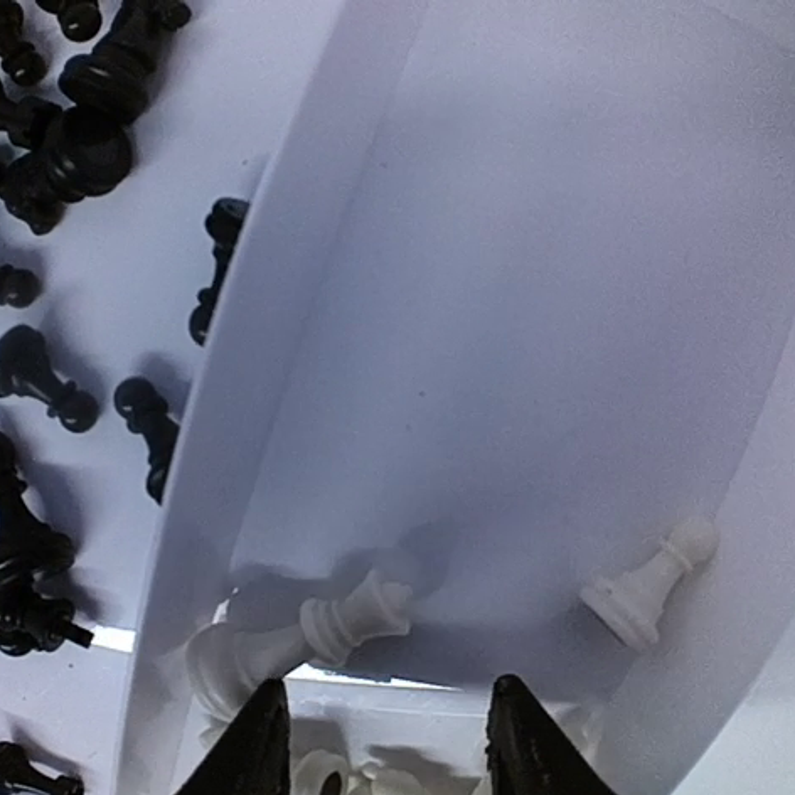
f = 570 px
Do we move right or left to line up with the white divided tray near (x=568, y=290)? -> Right.
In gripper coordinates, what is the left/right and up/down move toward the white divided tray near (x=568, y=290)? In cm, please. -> 2.8 cm right, then 6.8 cm up.
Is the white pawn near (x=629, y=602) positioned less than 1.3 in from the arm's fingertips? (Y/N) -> N.
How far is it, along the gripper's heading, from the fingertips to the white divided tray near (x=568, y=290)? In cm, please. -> 2.3 cm.
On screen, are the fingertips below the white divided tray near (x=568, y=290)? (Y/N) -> Y.
